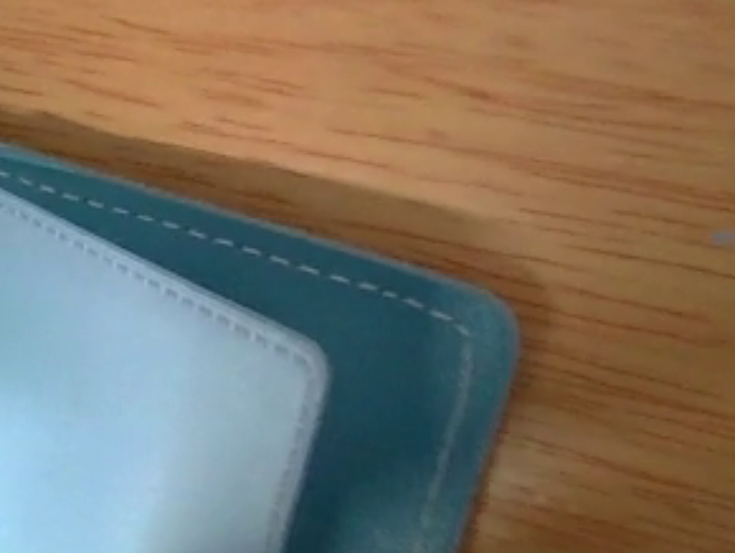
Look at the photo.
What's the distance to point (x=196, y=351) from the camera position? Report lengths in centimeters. 9.0 centimeters
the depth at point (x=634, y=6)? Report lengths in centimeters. 8.6 centimeters
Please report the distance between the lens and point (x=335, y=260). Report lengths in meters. 0.094 meters
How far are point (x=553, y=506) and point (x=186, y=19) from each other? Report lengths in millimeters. 59 millimeters
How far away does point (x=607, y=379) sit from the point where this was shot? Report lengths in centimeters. 9.2 centimeters
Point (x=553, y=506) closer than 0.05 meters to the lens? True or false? false
